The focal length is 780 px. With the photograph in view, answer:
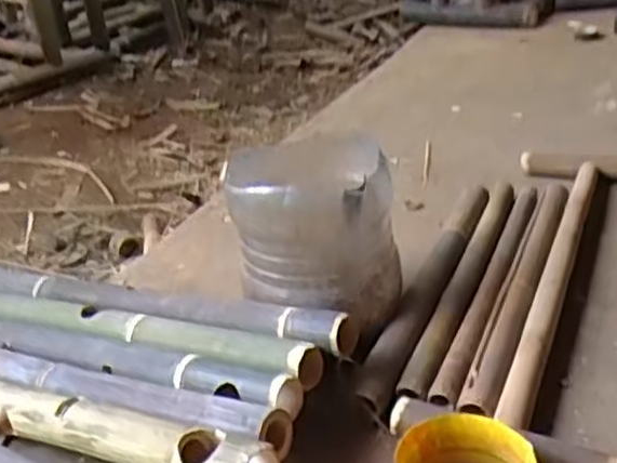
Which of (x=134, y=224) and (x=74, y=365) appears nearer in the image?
(x=74, y=365)

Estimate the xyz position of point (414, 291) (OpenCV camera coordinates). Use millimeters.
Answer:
(159, 90, 1168)

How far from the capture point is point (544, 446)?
87.2cm

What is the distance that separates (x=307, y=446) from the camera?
96.6 centimetres

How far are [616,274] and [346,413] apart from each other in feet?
1.654

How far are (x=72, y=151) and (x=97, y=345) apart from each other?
144.9 cm

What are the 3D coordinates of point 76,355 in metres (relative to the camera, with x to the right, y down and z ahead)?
(-0.324, 0.173, 1.096)

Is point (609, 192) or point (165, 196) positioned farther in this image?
point (165, 196)

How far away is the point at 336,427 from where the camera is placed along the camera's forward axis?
0.987 m

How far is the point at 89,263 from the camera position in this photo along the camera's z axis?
6.177 feet

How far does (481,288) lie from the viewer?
3.796ft

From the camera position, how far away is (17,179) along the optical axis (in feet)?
7.434

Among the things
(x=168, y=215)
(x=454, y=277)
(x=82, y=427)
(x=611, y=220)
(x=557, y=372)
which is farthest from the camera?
(x=168, y=215)

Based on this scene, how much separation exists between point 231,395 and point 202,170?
4.404 ft

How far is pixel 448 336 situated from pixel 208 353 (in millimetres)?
338

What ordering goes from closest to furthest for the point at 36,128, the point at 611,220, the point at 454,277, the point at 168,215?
the point at 454,277 → the point at 611,220 → the point at 168,215 → the point at 36,128

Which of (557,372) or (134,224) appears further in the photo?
(134,224)

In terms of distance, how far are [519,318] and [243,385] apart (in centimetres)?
40.8

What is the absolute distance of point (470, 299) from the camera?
1.176 meters

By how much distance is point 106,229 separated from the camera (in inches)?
78.50

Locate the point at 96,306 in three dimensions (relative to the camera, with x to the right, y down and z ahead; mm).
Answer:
(-326, 116, 1206)

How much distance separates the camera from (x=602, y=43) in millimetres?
2060

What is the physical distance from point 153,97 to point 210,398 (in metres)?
2.071
